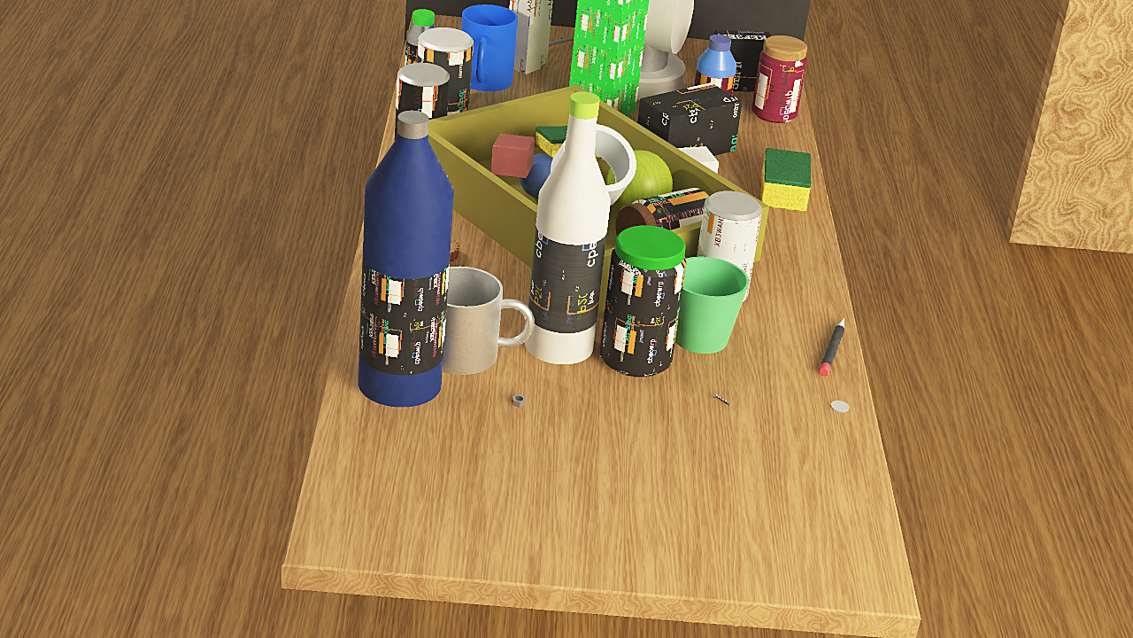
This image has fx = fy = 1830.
[request] For the marker at (832, 349) and the mug at (491, 45), which is farther from the camera?
[reply] the mug
[request] Does the bottle at (405, 270) or point (208, 115) sit farther from the camera?
[reply] point (208, 115)
[request] Next: the sponge at (786, 179) or point (404, 271), which is closer to the camera?
[reply] point (404, 271)
[request] Which of point (1058, 447) and point (630, 325) is at the greater distance from the camera?
[reply] point (1058, 447)
[request] Is point (196, 416) in front of point (495, 500), as seen from the camera? Yes or no?
[reply] no
[request] If I'm looking through this camera, how far away is point (1005, 490), in m? No need to be exact.
[reply] 3.1 m
[request] Estimate the real-world distance between the sponge at (786, 179) and the marker at (832, 349). In m, please. No need to be exact.
[reply] 0.4 m
